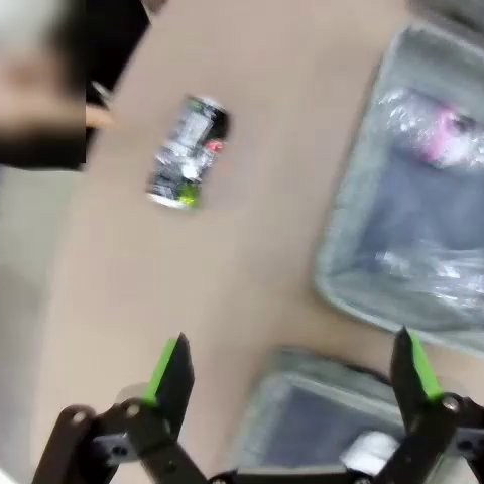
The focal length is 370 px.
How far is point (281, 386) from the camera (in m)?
0.37
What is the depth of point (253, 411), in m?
0.30
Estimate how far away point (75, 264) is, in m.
0.40
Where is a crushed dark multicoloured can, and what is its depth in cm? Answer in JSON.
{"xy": [188, 150], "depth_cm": 34.2}
